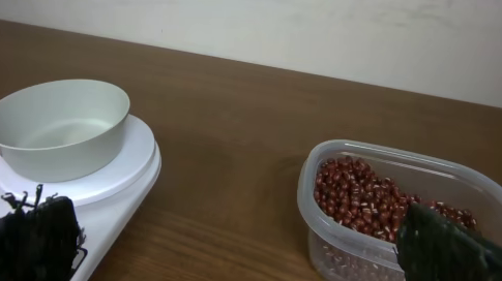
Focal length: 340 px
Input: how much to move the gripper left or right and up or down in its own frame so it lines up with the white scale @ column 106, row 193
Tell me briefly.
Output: You'd move 4.7 in to the left and 5.0 in down.
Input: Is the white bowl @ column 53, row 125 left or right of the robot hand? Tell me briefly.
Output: I'd say left.
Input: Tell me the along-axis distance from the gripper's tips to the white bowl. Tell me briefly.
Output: I'd say 9.1 in.
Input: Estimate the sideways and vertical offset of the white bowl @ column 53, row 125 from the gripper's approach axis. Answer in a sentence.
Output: It's 7.9 in to the left and 4.1 in down in the gripper's frame.
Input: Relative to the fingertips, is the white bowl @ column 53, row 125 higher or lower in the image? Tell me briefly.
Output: The white bowl @ column 53, row 125 is higher in the image.
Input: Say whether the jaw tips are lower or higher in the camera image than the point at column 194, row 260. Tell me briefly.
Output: The jaw tips are higher in the camera image.
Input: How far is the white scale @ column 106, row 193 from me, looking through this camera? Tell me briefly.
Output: The depth is 11.3 in.
